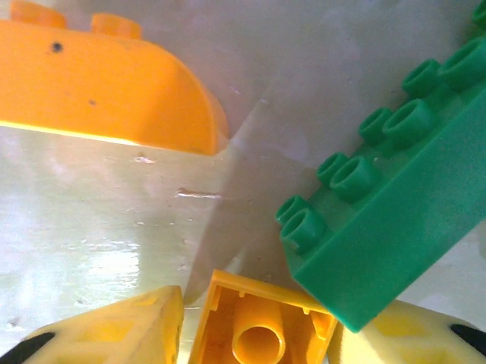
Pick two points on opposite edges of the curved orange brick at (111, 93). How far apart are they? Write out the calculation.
Actual span ≈ 2.3 cm
Edge pixels: (105, 137), (123, 18)
Span in the image = √((123 - 105)² + (137 - 18)²) = 120 px
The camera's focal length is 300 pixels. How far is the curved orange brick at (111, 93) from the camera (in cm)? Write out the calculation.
Distance from the camera = focal length · actual span / span in the image = 300 · 2.3 / 120 = 5.8 cm
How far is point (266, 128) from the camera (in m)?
0.09
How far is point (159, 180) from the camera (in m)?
0.09
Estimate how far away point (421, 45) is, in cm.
8.1
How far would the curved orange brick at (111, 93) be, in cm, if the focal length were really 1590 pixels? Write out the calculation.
Distance from the camera = focal length · actual span / span in the image = 1590 · 2.3 / 120 = 30.5 cm
